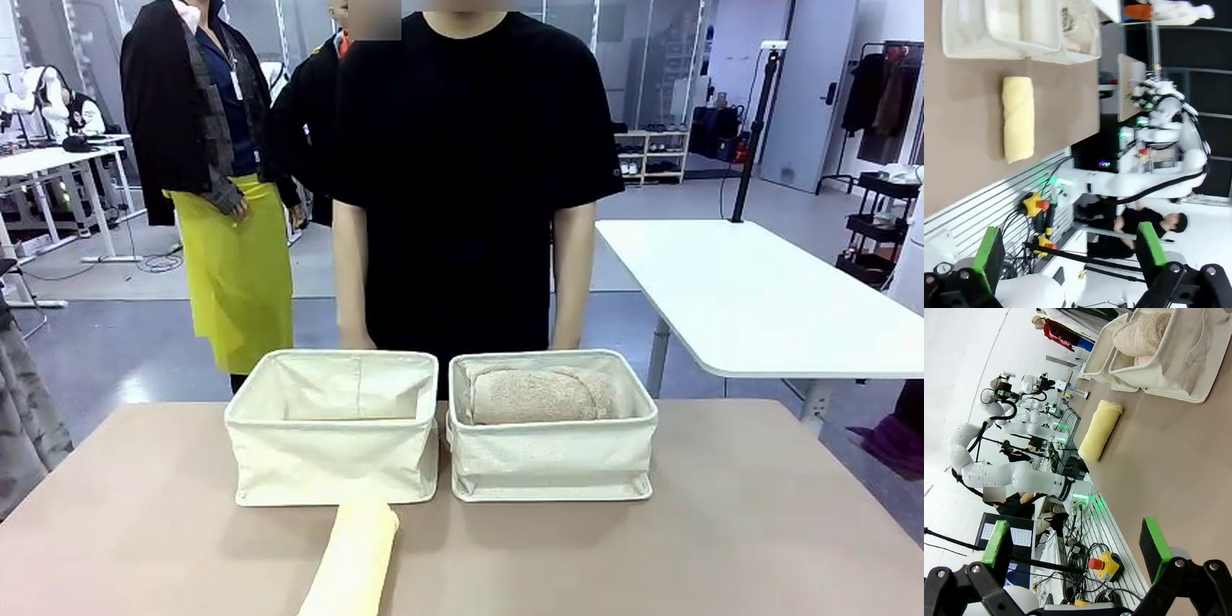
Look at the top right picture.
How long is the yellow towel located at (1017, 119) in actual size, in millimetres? about 210 millimetres
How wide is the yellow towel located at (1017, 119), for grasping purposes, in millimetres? about 79 millimetres
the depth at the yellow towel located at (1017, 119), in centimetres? about 59.0 centimetres
